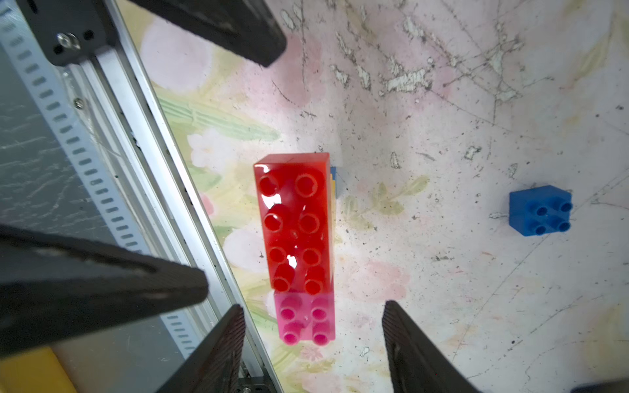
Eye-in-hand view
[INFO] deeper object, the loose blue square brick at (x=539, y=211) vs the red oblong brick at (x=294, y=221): The loose blue square brick
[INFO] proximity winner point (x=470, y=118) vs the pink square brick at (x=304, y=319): The pink square brick at (x=304, y=319)
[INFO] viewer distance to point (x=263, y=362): 32.4 cm
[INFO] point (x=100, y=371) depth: 37.0 cm
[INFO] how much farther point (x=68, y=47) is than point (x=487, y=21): 3.5 cm
